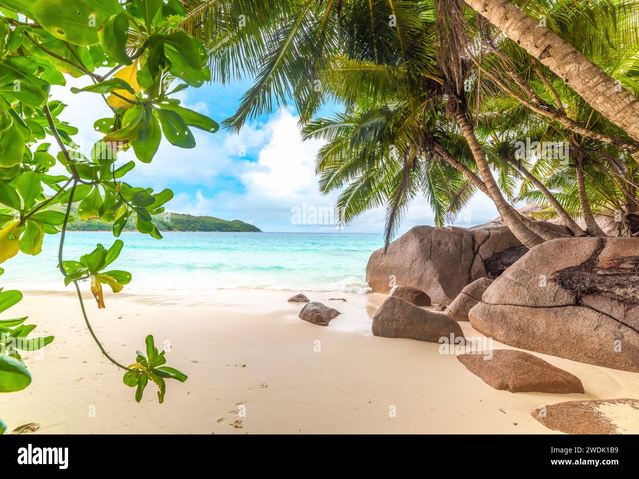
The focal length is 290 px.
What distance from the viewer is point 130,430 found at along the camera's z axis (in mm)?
1651

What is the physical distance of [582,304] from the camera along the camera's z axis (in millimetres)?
3480

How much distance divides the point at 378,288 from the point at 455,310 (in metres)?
3.37

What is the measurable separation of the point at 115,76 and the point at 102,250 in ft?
1.09

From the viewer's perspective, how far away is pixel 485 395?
224 cm

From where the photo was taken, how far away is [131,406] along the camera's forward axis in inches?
72.9

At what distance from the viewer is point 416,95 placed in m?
6.13

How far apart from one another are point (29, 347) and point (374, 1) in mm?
5861

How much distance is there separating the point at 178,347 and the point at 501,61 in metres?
6.04

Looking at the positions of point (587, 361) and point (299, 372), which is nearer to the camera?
point (299, 372)

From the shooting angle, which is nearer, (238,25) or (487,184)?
(238,25)

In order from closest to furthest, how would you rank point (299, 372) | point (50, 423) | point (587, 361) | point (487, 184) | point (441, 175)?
1. point (50, 423)
2. point (299, 372)
3. point (587, 361)
4. point (487, 184)
5. point (441, 175)

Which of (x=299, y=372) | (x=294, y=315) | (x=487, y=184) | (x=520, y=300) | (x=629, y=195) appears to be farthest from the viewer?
(x=629, y=195)

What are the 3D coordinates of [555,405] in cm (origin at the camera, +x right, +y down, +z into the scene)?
(173, 122, 211)

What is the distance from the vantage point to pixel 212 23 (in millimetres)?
3946

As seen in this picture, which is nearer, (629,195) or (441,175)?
(629,195)

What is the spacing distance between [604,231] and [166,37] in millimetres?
14790

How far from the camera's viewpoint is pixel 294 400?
2.08 meters

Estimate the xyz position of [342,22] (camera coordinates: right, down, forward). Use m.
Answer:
(0.39, -3.70, 4.88)

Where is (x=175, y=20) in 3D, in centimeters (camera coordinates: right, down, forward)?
(-28, -42, 54)

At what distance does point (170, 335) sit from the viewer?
3480mm

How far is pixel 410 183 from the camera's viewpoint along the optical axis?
342 inches
